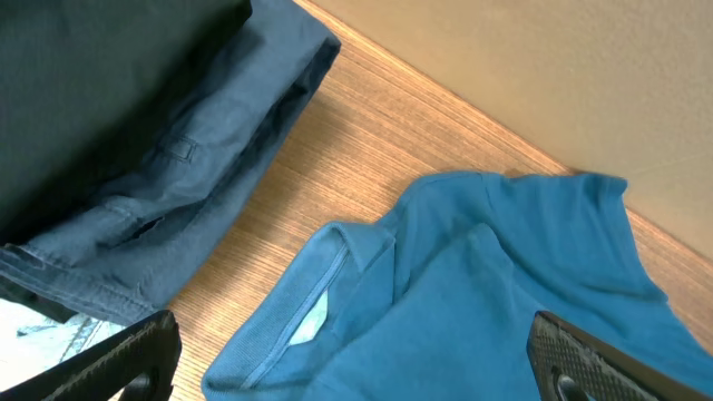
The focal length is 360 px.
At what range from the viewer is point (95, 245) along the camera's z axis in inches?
7.15

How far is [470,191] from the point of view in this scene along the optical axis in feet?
1.197

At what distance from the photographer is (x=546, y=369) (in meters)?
0.087

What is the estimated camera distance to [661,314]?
373mm

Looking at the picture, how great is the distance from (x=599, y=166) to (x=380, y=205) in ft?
0.848

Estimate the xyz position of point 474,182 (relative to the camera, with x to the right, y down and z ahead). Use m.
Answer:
(0.120, -0.020, 0.369)

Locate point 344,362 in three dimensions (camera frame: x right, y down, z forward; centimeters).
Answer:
(-0.9, 13.0, 29.1)

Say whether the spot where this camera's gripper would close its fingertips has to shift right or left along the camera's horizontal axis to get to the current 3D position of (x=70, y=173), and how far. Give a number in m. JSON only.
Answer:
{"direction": "left", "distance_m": 0.135}

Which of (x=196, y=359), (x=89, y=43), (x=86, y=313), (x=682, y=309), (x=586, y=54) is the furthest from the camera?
(x=682, y=309)

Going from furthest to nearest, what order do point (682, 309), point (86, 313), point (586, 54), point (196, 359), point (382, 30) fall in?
1. point (682, 309)
2. point (382, 30)
3. point (586, 54)
4. point (196, 359)
5. point (86, 313)

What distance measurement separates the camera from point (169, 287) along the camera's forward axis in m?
0.221

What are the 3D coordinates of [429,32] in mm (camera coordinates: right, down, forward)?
(71, -164, 350)

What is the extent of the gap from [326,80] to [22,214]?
0.267 meters

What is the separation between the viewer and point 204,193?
219 millimetres

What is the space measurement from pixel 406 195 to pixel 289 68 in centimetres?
16.9

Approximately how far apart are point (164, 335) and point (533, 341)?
0.307ft

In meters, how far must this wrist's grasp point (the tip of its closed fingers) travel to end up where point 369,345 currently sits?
0.221

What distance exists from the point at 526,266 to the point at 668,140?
0.565 feet

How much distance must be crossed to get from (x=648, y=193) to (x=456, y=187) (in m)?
0.229

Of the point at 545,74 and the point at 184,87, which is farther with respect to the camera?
the point at 545,74

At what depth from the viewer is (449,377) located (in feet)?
1.018

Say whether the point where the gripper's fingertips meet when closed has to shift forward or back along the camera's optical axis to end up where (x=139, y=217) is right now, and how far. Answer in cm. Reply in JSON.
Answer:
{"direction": "forward", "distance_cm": 10.0}

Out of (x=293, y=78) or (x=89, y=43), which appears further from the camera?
(x=293, y=78)

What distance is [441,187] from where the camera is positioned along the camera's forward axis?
361 millimetres

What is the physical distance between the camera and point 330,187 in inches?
13.07

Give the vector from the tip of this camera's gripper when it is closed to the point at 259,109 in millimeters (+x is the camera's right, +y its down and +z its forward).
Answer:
(-58, -89, 124)

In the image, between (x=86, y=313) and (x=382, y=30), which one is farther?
(x=382, y=30)
